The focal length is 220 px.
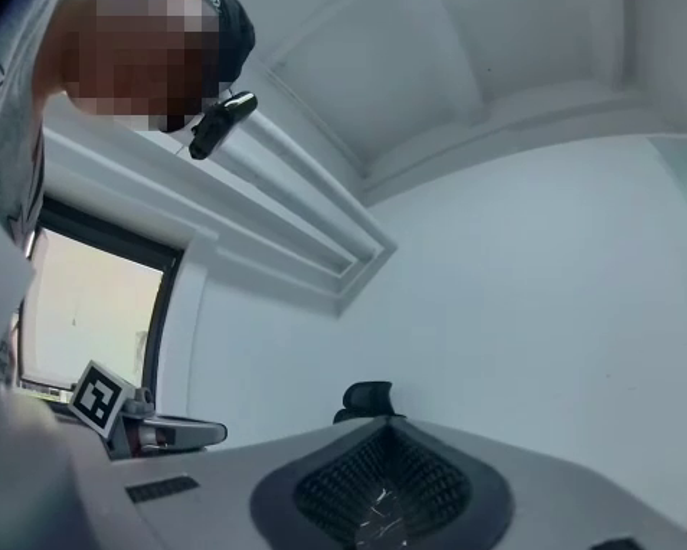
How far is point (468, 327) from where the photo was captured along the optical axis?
97.2 centimetres

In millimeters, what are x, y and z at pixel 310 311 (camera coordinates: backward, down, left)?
(-1475, 244, 228)

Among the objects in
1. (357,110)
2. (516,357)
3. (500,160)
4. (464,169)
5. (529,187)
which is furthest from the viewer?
(357,110)

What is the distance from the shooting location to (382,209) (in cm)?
174.2

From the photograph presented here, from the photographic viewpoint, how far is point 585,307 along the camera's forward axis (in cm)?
60.8

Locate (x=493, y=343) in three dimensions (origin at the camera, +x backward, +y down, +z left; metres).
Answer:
(-0.859, 0.322, -0.725)

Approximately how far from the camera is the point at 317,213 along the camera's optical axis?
4.093ft

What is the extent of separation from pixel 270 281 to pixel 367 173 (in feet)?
5.36

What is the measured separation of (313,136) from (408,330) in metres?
1.84

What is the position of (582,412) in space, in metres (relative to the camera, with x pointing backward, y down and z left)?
(-0.450, 0.559, -0.995)

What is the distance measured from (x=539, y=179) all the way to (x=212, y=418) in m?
2.19

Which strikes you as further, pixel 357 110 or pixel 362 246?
pixel 357 110

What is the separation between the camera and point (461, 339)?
3.203ft

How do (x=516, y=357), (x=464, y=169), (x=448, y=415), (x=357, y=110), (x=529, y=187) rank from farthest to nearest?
(x=357, y=110) > (x=464, y=169) > (x=529, y=187) > (x=448, y=415) > (x=516, y=357)

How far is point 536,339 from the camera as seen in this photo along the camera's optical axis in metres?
0.72

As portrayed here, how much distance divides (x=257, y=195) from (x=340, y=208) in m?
0.48

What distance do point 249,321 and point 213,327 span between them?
0.646ft

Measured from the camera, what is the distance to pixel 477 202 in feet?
3.93

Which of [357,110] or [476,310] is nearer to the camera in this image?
[476,310]

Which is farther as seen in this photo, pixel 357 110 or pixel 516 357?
pixel 357 110

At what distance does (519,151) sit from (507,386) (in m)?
1.52

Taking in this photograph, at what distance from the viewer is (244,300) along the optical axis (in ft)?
3.80

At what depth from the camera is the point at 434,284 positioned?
3.936 feet
